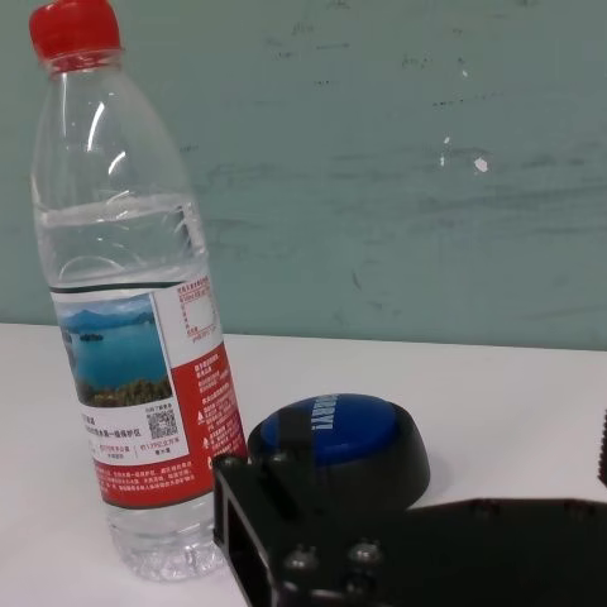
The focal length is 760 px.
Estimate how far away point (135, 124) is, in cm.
28.5
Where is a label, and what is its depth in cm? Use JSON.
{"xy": [147, 353], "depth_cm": 28.2}
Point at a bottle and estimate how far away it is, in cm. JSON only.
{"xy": [118, 224], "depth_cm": 27.4}
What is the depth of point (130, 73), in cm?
64.8
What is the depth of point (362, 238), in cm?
56.4
